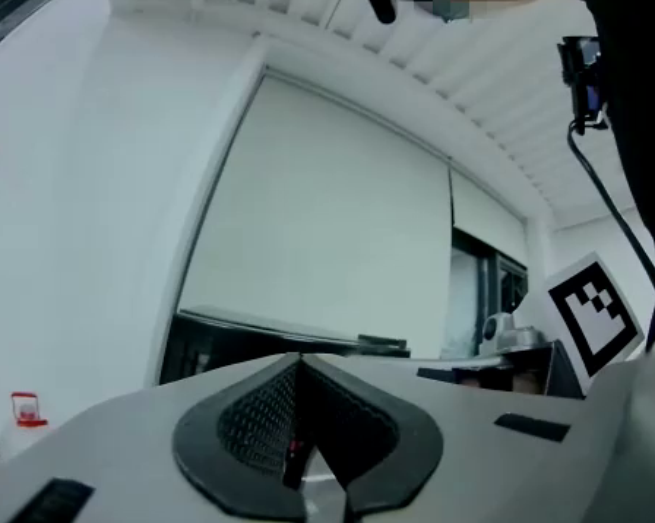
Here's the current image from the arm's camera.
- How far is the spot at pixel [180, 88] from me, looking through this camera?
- 76.2 centimetres
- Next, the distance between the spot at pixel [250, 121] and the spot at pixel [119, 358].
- 133.4 centimetres
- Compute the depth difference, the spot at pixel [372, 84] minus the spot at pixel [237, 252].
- 38.7 centimetres
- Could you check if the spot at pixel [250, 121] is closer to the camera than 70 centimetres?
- no
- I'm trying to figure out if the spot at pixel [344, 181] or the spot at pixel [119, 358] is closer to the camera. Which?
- the spot at pixel [119, 358]
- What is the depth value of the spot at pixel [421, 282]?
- 145.4 centimetres
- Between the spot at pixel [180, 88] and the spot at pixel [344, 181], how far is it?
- 105.0 centimetres
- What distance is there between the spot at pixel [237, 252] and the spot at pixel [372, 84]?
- 151.5 centimetres
